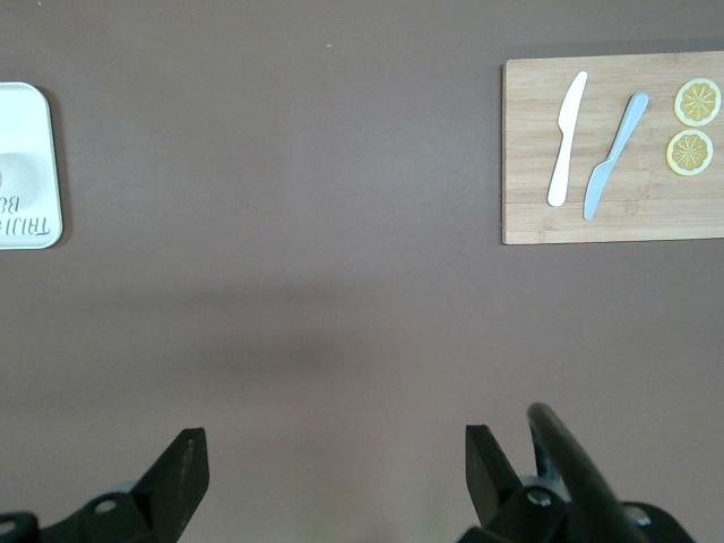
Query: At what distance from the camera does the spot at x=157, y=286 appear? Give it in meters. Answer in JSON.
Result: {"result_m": 0.62}
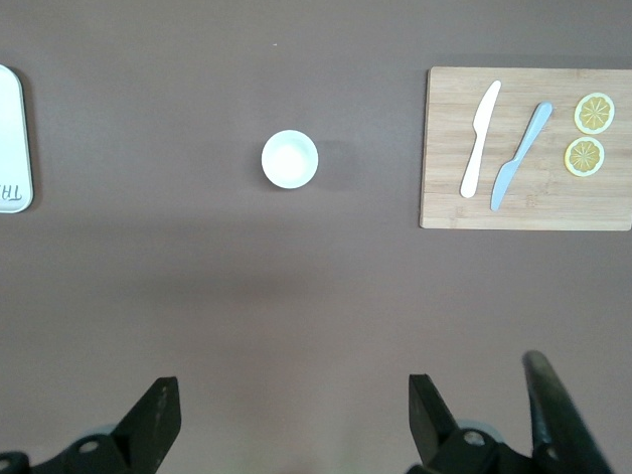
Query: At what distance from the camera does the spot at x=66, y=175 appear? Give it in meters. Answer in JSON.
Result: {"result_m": 0.61}
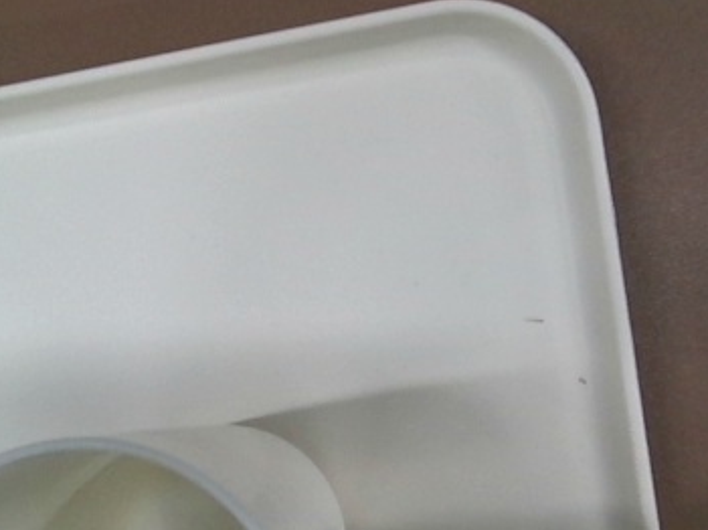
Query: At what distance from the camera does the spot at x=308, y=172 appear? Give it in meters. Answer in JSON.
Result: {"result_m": 0.20}
